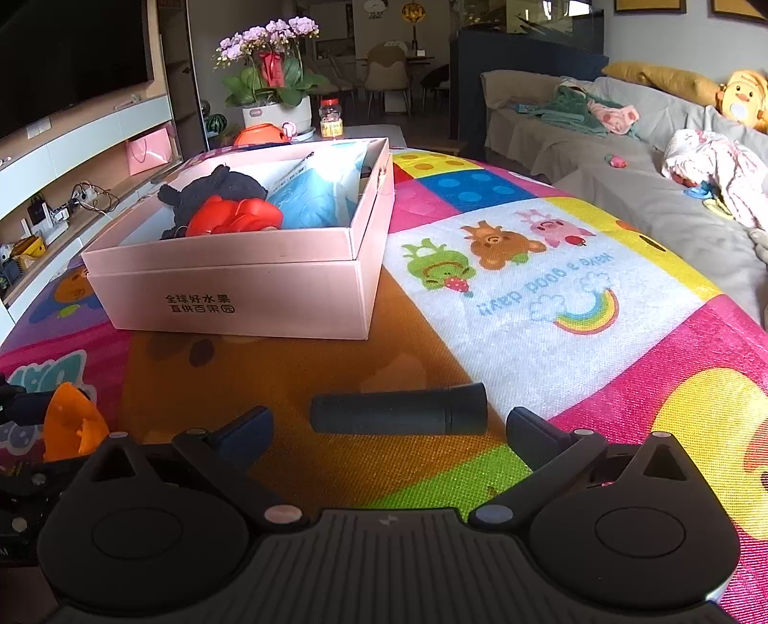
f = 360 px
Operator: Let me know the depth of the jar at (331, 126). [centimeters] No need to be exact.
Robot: About 112 centimeters.
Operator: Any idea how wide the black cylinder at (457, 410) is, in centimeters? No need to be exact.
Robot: That'd be about 2 centimeters.
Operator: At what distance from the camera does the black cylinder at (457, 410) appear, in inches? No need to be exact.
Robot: Approximately 5 inches.
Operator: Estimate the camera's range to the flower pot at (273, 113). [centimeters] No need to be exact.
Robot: The flower pot at (273, 113) sits about 101 centimeters away.
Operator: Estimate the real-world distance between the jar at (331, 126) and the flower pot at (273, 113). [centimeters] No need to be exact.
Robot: Best guess: 22 centimeters.
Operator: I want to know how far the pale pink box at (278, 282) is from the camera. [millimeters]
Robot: It's 173 millimeters away.
